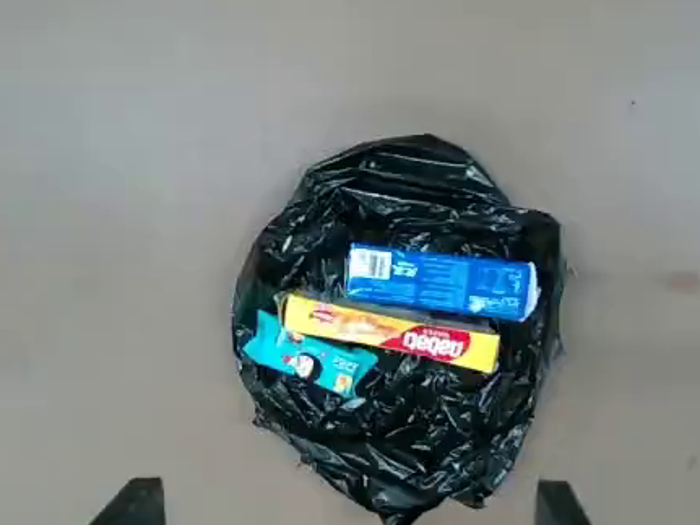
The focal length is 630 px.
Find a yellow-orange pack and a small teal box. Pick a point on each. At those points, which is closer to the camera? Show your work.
Yellow-orange pack: pixel (388, 332), depth ≈ 58.0 cm
Small teal box: pixel (309, 355), depth ≈ 65.0 cm
Comparison: 58.0 < 65.0
Answer: yellow-orange pack
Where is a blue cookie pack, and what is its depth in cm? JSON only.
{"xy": [440, 283], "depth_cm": 60.8}
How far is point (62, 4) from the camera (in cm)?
62.9
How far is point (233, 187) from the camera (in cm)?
65.7
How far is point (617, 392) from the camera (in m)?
0.69
